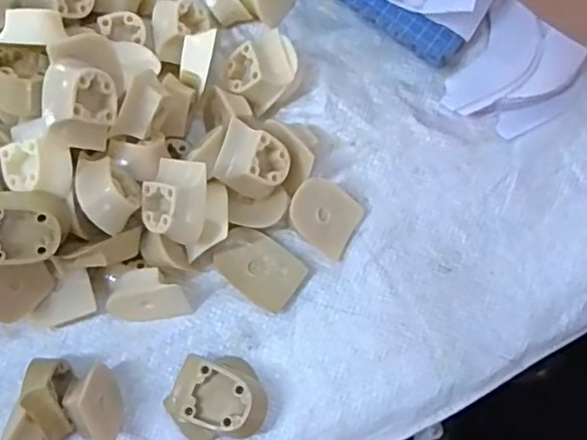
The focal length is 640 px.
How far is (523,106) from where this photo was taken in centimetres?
47.7

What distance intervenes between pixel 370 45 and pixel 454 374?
9.48 inches

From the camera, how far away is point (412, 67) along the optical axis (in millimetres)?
483

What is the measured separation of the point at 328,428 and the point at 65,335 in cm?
17.8

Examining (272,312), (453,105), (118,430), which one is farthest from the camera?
(453,105)

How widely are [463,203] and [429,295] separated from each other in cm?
7.0

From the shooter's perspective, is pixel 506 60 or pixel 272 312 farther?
pixel 506 60

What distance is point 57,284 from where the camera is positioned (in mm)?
389

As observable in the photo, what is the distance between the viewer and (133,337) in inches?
15.78

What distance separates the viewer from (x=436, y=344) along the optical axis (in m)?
0.409

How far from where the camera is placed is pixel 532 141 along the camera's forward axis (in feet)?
1.536

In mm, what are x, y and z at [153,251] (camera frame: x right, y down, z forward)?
(-87, 20, 384)

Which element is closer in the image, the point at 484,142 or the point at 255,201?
the point at 255,201

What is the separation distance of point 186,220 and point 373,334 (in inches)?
5.65

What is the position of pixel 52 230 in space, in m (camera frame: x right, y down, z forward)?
(-0.135, 0.006, 0.343)

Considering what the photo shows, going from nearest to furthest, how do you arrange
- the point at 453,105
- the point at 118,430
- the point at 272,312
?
the point at 118,430 < the point at 272,312 < the point at 453,105

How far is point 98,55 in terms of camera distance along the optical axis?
1.214 feet

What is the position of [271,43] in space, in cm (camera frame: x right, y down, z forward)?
(-1.7, -11.8, 44.1)

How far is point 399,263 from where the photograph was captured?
0.429 meters

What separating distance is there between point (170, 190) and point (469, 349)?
0.213 metres

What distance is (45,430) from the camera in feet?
1.119

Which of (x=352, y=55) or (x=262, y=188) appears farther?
(x=352, y=55)

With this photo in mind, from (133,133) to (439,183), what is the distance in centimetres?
20.9
